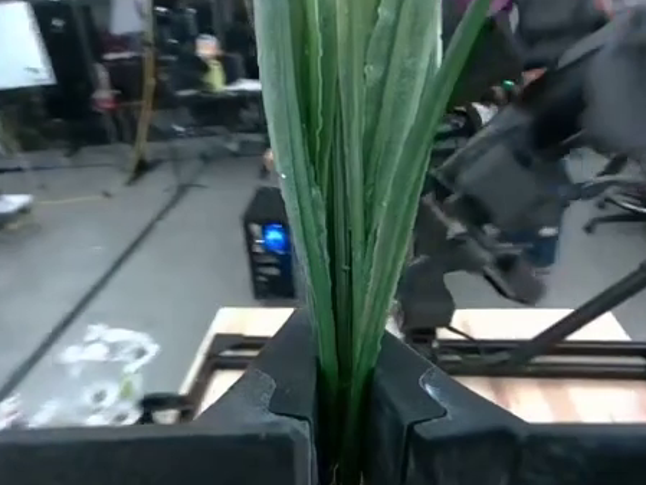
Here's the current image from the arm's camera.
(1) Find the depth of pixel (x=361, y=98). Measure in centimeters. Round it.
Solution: Approximately 8 centimeters.
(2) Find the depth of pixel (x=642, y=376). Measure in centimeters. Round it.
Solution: 74 centimeters, roughly.
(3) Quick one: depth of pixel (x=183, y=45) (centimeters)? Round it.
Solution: 394 centimeters or so.
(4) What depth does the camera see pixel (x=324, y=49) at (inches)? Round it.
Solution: Its depth is about 3 inches.
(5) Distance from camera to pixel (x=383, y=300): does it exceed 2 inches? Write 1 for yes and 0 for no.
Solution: 1
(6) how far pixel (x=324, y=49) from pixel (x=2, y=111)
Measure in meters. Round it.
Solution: Close to 5.17 meters.
